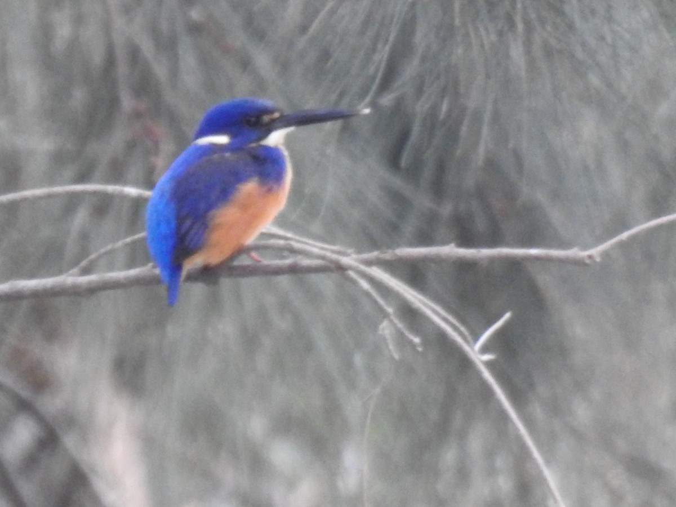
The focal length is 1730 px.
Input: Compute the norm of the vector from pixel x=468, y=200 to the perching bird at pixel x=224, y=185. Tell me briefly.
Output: It's about 114 mm.
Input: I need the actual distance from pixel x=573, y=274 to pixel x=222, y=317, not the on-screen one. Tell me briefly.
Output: Around 168 mm, point to point.
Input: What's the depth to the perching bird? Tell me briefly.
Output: The camera is 766 mm from the perching bird.
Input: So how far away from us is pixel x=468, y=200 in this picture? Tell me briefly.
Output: 794 mm, roughly.
